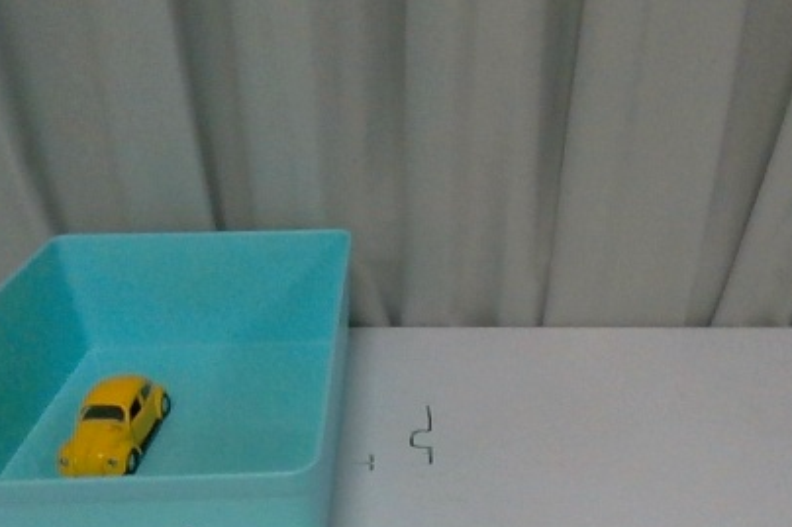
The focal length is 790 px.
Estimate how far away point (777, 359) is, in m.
0.671
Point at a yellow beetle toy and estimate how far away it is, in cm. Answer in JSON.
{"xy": [114, 426], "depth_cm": 49.6}
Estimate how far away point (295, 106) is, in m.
0.537
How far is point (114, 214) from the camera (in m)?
0.565
